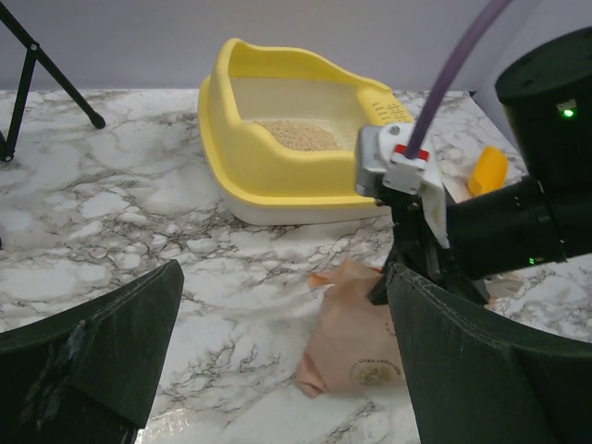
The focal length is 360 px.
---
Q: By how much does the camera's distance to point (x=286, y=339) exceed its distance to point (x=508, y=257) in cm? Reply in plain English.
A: 21.6 centimetres.
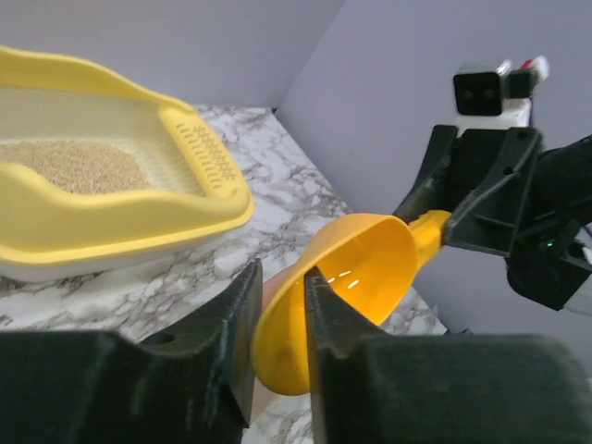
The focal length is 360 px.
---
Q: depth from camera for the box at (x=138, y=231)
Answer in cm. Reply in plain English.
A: It's 40.9 centimetres away.
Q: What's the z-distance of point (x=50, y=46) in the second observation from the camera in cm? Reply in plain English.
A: 53.6 centimetres from the camera.
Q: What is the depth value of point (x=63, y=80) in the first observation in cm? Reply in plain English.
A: 47.6 centimetres from the camera.
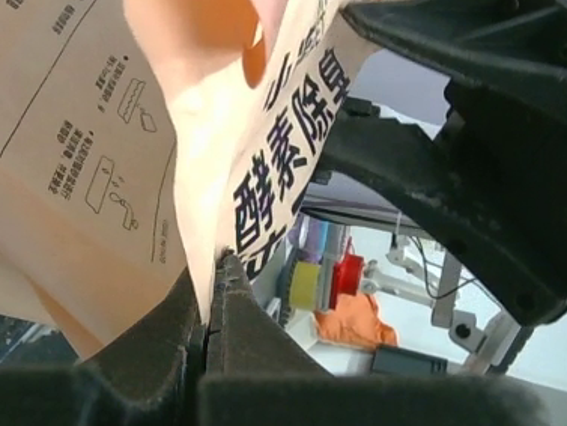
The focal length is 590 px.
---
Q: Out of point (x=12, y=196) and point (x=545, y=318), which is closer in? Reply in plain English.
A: Should be point (x=12, y=196).
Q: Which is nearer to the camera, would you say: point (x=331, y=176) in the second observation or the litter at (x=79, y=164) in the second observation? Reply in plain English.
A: The litter at (x=79, y=164) in the second observation is nearer.
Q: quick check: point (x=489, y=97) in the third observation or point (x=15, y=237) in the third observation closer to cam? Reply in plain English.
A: The closer one is point (x=15, y=237) in the third observation.
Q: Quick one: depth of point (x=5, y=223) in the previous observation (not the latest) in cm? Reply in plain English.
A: 32.4 centimetres, roughly.
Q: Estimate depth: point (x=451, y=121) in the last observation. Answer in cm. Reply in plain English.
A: That's 26.7 centimetres.
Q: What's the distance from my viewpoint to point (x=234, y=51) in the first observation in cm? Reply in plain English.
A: I'd estimate 51.4 centimetres.
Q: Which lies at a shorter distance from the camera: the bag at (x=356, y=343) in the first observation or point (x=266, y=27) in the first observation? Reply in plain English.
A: Going with the bag at (x=356, y=343) in the first observation.
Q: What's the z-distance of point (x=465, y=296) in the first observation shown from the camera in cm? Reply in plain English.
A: Depth: 24.6 centimetres.
